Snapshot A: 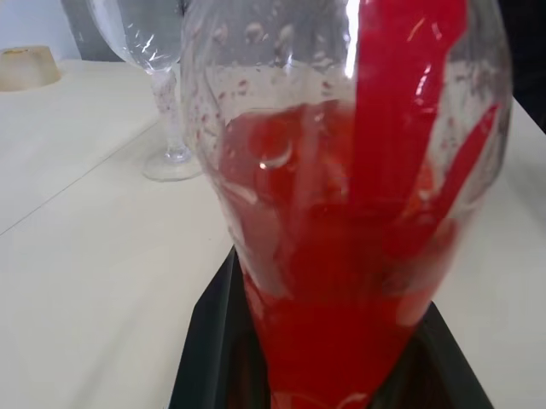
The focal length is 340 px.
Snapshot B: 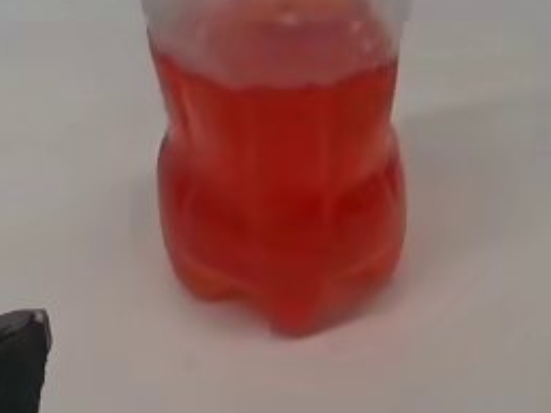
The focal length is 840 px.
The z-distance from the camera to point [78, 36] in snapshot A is 71.7 cm.
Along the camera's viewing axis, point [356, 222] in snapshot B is 19.5 cm out.
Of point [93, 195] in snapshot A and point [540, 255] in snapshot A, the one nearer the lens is point [540, 255] in snapshot A.
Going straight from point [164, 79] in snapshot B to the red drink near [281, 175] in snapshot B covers 3.4 cm.
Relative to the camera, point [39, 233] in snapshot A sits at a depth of 23.5 cm.
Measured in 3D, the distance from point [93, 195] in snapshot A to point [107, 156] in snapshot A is 7.0 cm.
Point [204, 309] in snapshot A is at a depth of 6.5 cm.
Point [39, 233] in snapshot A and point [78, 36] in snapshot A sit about 67.0 cm from each other.
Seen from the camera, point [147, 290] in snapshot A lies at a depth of 18.9 cm.
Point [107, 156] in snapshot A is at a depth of 32.7 cm.
